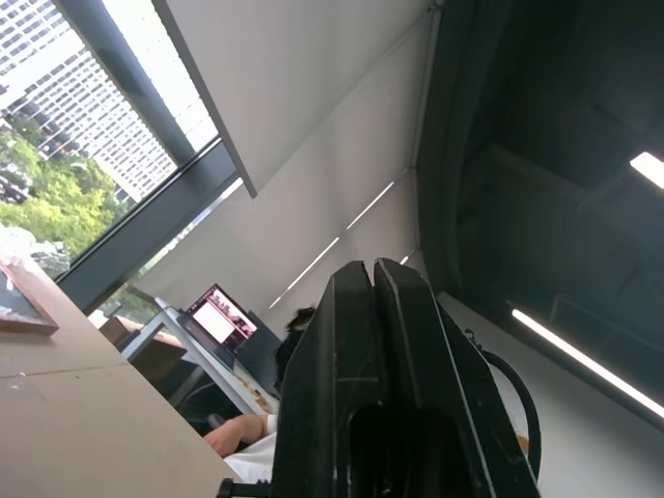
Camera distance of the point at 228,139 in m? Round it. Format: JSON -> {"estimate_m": 1.20}
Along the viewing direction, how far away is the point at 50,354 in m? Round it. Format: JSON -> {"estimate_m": 0.49}
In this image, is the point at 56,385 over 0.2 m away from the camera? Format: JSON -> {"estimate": true}
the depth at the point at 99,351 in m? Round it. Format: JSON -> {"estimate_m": 0.64}
